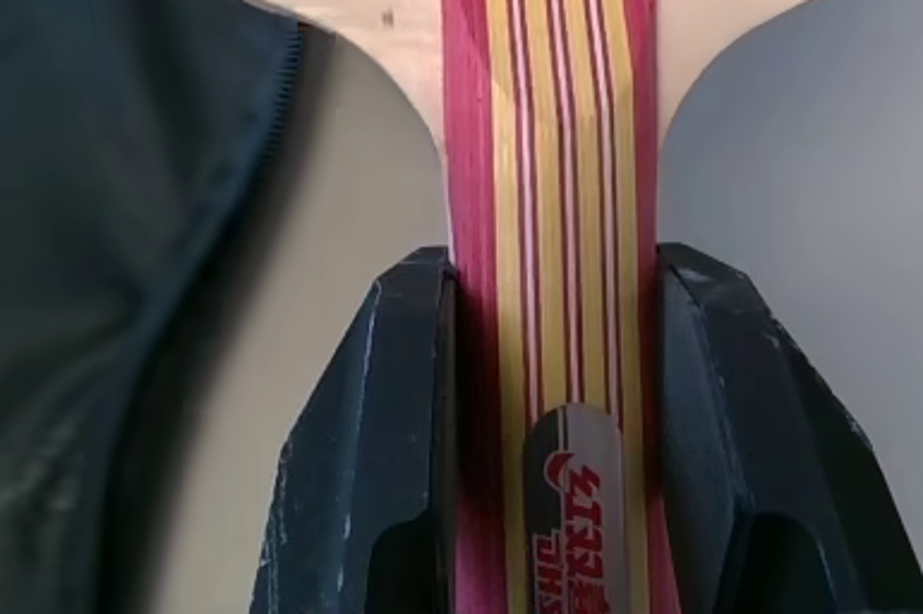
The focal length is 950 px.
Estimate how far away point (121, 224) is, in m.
0.20
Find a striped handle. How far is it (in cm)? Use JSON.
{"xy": [550, 17], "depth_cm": 10.6}
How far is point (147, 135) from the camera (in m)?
0.21
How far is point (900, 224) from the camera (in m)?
0.21
